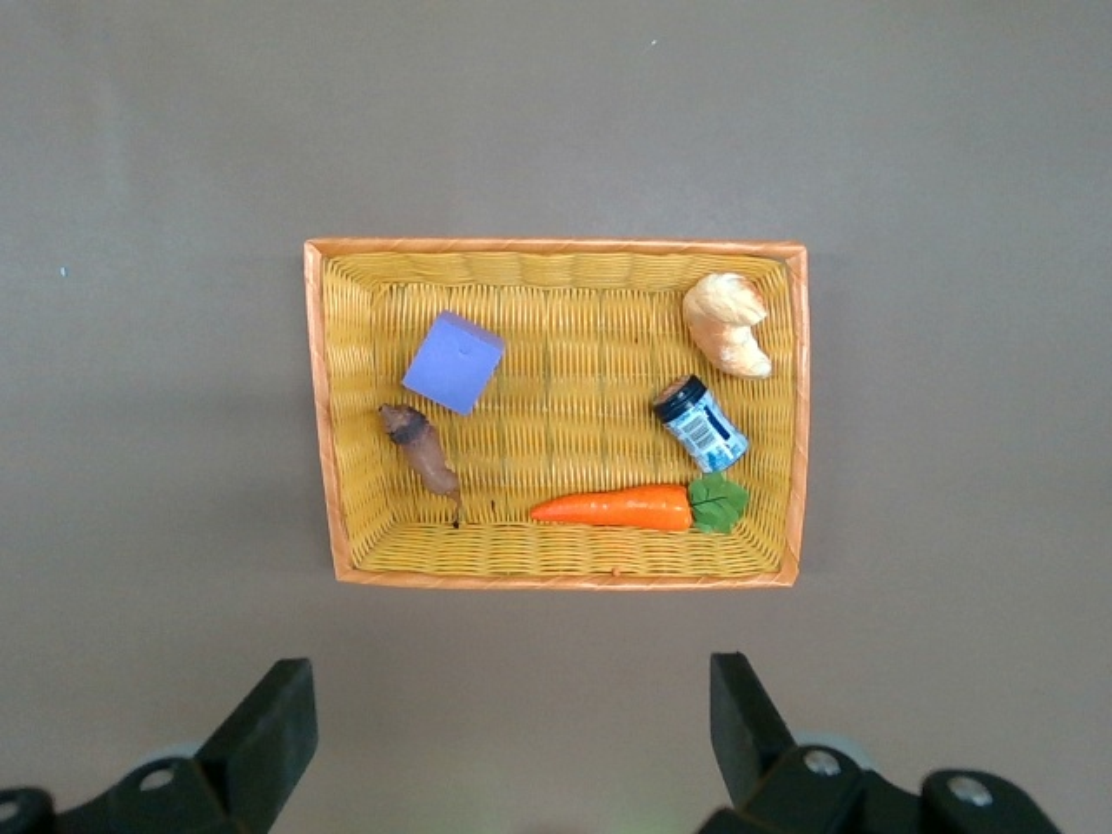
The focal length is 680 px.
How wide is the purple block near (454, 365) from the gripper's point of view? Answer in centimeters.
5.9 centimeters
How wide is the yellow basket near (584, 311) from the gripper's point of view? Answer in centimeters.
39.4 centimeters
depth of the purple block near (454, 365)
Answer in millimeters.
535 millimeters
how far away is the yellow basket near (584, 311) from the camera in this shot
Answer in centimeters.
58.6 centimeters
